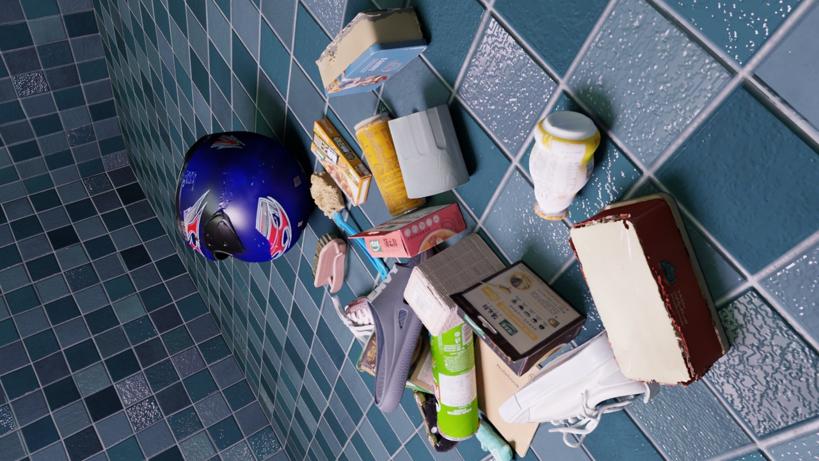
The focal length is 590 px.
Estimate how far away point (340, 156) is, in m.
1.025
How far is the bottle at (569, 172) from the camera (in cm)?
59.2
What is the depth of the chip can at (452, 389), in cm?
91.4
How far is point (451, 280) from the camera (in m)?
0.751
